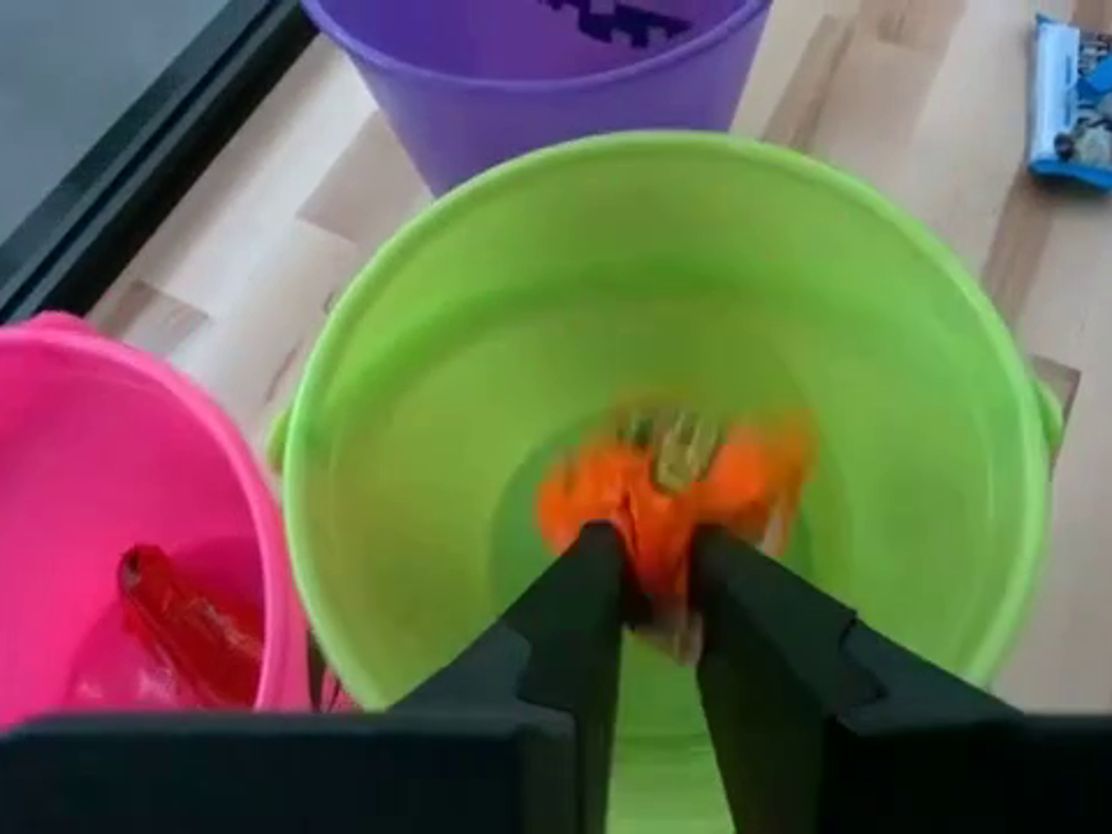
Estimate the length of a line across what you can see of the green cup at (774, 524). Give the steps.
True span ≈ 14.4 cm
Edges: (337, 306), (1011, 643)
Apparent span = √((1011 − 337)² + (643 − 306)²) = 754 px
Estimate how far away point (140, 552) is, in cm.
23.2
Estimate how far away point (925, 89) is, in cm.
32.0
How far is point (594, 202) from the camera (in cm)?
18.2
